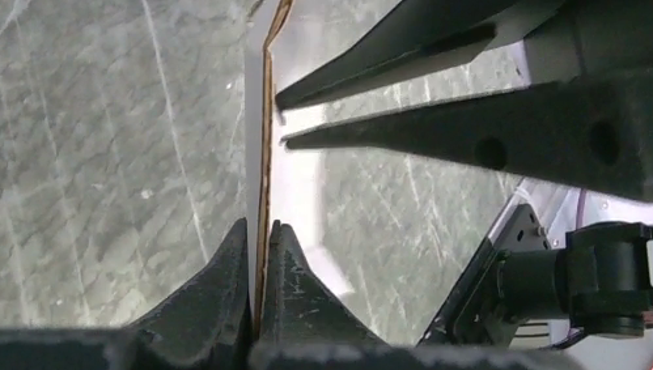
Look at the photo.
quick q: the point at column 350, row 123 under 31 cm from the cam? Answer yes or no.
yes
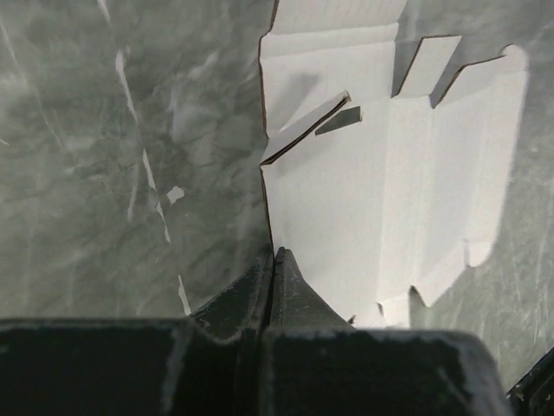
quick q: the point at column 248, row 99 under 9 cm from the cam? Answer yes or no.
no
